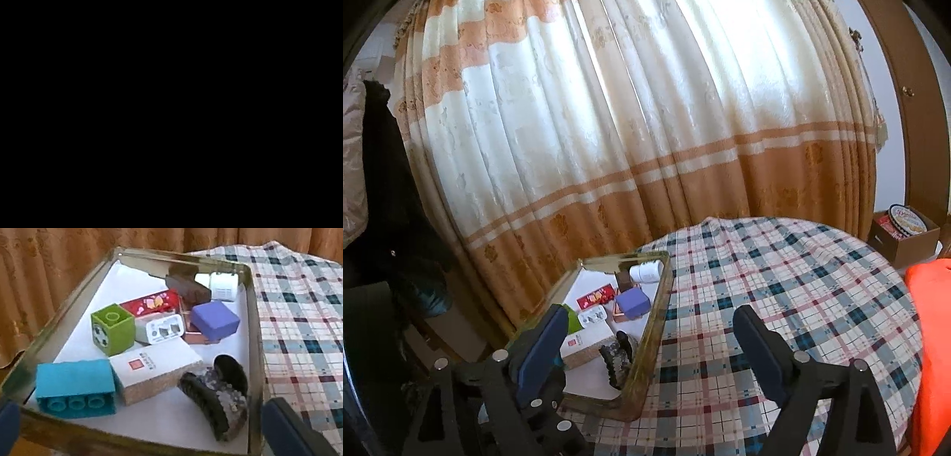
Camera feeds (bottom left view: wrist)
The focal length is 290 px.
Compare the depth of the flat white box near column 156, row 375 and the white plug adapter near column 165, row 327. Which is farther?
white plug adapter
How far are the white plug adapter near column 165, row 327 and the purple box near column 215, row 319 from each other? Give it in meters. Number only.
0.055
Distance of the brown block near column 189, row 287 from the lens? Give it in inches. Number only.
13.9
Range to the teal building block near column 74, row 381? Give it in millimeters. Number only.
225
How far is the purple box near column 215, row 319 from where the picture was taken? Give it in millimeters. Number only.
290
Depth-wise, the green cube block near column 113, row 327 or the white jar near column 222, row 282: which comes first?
green cube block
